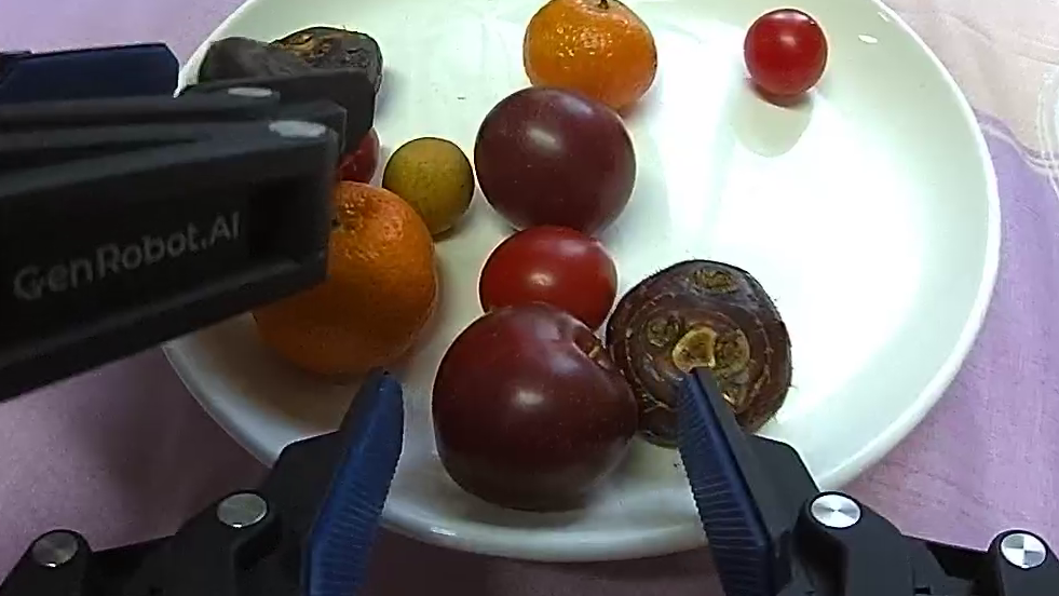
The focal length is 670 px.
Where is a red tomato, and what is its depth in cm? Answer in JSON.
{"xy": [559, 266], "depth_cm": 14.5}
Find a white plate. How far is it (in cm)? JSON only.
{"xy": [859, 203], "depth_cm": 18.9}
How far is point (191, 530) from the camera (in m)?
0.07
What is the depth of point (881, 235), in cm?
17.8
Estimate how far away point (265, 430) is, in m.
0.12
